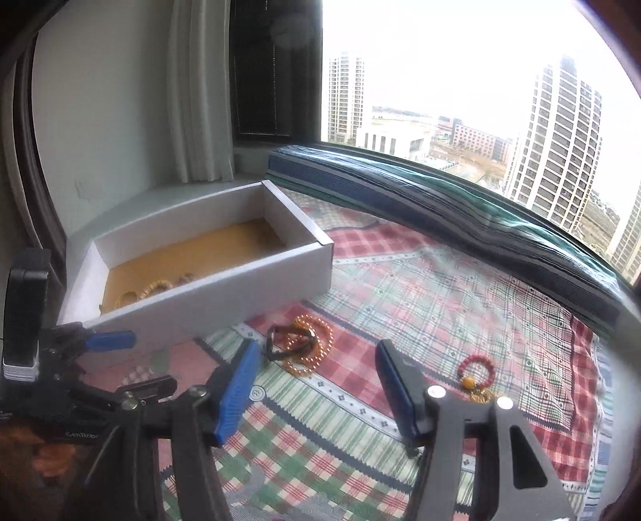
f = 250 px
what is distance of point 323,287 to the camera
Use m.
0.415

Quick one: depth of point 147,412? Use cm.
6.2

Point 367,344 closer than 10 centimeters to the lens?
no

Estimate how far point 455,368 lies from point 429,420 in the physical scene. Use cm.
30.8

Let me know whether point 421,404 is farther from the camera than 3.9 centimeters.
yes

